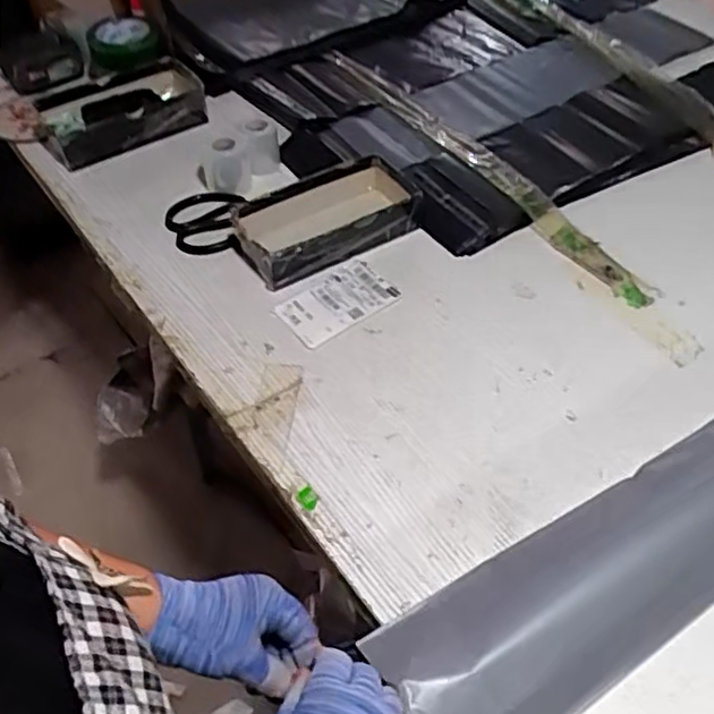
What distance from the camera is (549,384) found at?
0.712 metres

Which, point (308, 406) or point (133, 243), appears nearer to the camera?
point (308, 406)

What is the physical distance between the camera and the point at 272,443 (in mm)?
668

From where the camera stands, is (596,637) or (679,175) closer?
(596,637)

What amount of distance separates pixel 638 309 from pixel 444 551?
381 millimetres

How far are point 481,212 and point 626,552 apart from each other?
0.466 m

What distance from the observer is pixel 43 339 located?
5.836ft

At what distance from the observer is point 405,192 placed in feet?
2.774

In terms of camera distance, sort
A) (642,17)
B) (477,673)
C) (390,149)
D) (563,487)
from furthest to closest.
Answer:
(642,17) → (390,149) → (563,487) → (477,673)

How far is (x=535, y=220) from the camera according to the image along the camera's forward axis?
0.856 m

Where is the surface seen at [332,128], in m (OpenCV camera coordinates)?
(-0.034, -0.323, 0.978)

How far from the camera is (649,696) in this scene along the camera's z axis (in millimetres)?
526

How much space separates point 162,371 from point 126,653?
0.839 metres

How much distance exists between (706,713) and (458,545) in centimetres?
21.9

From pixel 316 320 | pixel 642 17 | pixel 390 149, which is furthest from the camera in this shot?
pixel 642 17

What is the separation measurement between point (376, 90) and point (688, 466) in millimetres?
723

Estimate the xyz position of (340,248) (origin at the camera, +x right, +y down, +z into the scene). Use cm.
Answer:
(-1.9, -12.7, 81.1)

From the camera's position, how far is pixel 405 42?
1.112 meters

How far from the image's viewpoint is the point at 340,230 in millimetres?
783

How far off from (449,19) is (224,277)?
656 mm

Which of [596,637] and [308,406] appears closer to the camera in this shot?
[596,637]

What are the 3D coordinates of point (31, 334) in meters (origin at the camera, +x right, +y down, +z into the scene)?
(-0.838, -0.057, 1.780)

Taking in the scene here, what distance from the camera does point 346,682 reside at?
43.0 cm
